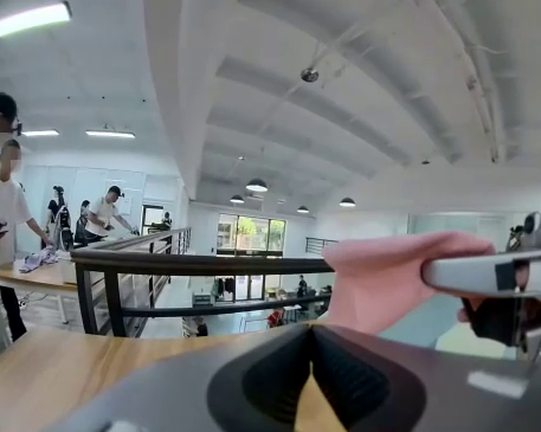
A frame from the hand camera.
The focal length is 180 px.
Query: What's the z-distance of point 217,288 from the camera? No need to be exact. Tell me briefly.
Result: It's roughly 7.7 m from the lens.
Query: Quick check: how far is point 245,127 from point 316,120? No need to be exact. Tell me briefly.
Result: Estimated: 1.8 m.
Query: Camera distance of point 438,197? No need to be exact. Tell me briefly.
Result: Roughly 4.0 m from the viewpoint.
Query: depth check: point 356,111 vs point 245,127, which is farther
Tell me briefly.
Result: Point 245,127 lies farther out.
Query: I need the actual distance from point 438,197 to point 307,124, not the on-screen one. No need to be exact. Tell me briefly.
Result: It comes to 4.5 m.
Query: What's the camera's distance to point 316,120? No need to be exact. Tell me briefly.
Result: Approximately 3.9 m.
Query: I'd like to know which is nearer the camera: point 307,124 or point 213,287. Tell me briefly.
Result: The closer one is point 307,124.
